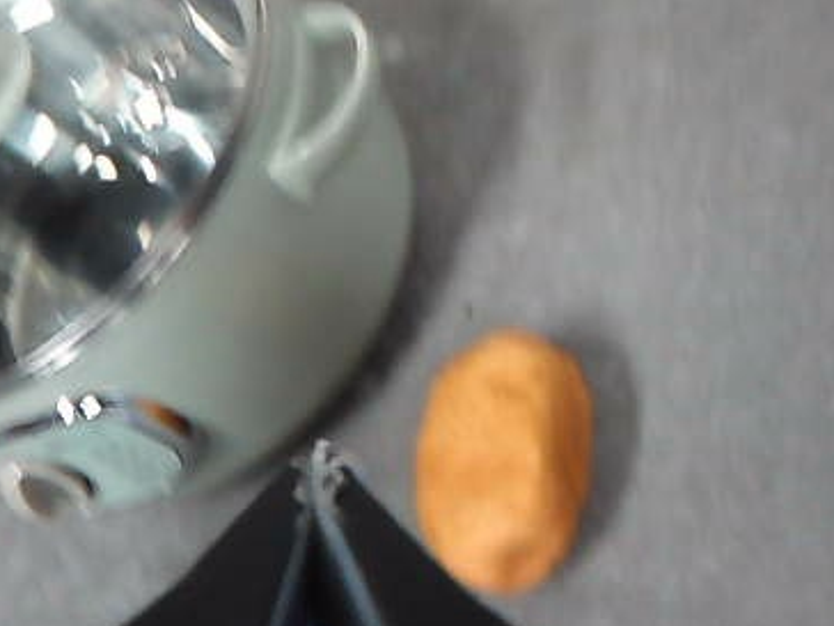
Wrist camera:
Operator: Would an arrow drawn from the gripper pointing toward the lid aim to the left or right?
A. right
B. left
Robot: B
Operator: If a gripper meant to grasp the rightmost of the orange-brown potato or the lid in the image slipped onto the other one, which did it end up grasping?
A. the lid
B. the orange-brown potato
Robot: A
Operator: Suppose the image is mirrored top-to-bottom; is the lid then positioned lower in it than the orange-brown potato?
A. yes
B. no
Robot: A
Operator: If the gripper's shell got scuffed by the orange-brown potato, which side, right or left in the camera's view, would the scuff most likely be on?
A. right
B. left
Robot: A
